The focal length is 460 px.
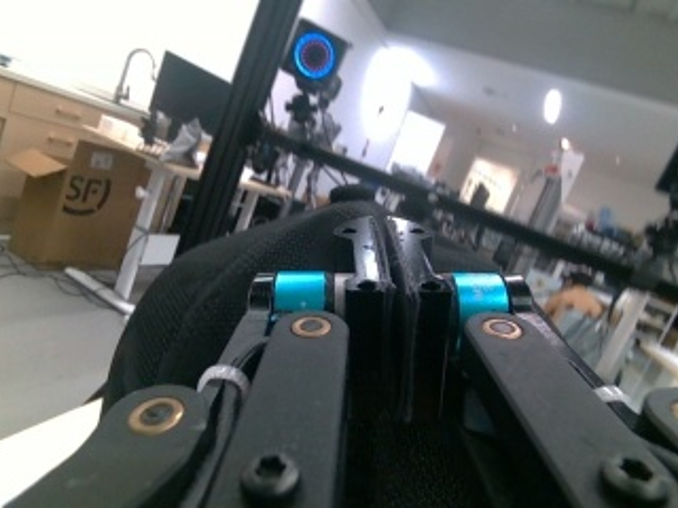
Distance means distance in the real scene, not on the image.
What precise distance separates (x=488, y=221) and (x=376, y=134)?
4.86 metres

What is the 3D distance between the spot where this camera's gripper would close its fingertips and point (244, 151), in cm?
119.5

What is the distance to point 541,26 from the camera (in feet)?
15.96

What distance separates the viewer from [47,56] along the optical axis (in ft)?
8.51

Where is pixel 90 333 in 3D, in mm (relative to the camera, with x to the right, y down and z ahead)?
(-994, 317, 1827)

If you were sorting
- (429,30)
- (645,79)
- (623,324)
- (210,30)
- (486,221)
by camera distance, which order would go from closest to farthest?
1. (486,221)
2. (623,324)
3. (210,30)
4. (645,79)
5. (429,30)

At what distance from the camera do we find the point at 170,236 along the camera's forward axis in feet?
7.08

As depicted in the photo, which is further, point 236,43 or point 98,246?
point 236,43

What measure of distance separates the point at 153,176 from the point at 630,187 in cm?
483.6

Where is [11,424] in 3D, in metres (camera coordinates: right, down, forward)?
(-0.893, 0.465, 1.244)

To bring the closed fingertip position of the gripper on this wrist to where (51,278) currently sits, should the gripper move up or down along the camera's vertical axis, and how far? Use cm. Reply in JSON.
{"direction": "down", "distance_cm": 10.7}

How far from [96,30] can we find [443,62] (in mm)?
3901

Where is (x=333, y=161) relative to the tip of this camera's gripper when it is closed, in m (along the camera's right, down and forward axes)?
(-0.023, -0.236, 1.029)

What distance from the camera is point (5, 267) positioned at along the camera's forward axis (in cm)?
207.8

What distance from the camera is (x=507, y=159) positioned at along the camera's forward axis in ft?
17.29

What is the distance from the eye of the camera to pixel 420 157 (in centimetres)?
548.3

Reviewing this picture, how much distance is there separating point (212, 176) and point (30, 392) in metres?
0.88

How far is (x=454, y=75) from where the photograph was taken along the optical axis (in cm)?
540.9

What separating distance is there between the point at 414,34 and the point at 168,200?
4.35 metres

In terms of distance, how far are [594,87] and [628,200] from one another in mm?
1239

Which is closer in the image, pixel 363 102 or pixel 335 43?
pixel 335 43

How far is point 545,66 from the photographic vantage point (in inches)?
192.07

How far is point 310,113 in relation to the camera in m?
1.12

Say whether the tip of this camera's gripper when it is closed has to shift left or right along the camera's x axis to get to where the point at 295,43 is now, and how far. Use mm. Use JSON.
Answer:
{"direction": "left", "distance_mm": 110}

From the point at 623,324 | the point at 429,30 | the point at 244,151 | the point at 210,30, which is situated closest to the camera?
the point at 244,151

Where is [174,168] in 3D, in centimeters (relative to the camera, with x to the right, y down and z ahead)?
(-68.1, -35.6, 190.3)

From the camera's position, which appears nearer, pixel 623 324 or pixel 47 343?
pixel 47 343
